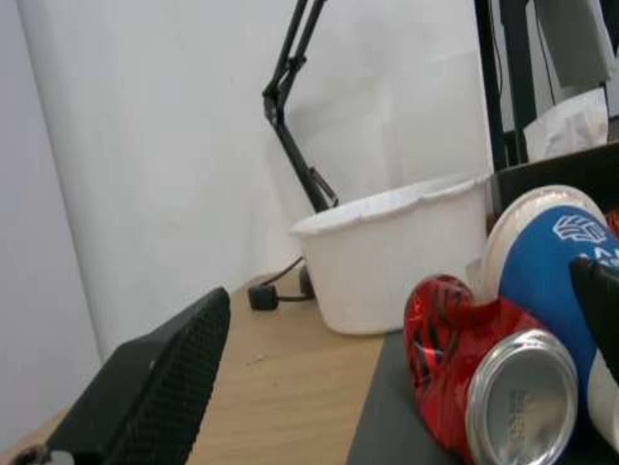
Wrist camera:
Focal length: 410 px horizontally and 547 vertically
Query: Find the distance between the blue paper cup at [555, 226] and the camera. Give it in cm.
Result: about 23.1 centimetres
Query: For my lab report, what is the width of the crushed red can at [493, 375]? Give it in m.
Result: about 0.074 metres
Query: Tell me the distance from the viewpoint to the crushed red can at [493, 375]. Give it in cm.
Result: about 17.3 centimetres
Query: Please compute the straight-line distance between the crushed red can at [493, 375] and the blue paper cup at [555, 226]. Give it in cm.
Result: about 9.3 centimetres
